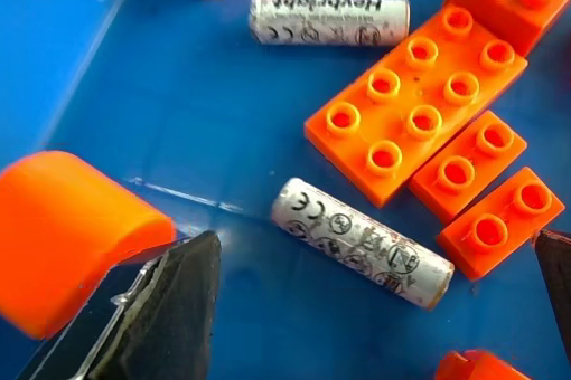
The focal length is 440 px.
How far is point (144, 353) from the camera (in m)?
0.062
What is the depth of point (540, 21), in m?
0.128
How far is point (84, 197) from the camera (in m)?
0.095
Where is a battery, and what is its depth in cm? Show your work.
Pixel: (363, 244)
Opposite edges: (278, 196), (446, 290)
Span in pixels = √((446 − 278)² + (290 − 196)²) = 193 px
Real span ≈ 5.0 cm
Distance = focal length × real span ÷ span in pixels = 440 × 5.0 ÷ 193 = 11.4 cm
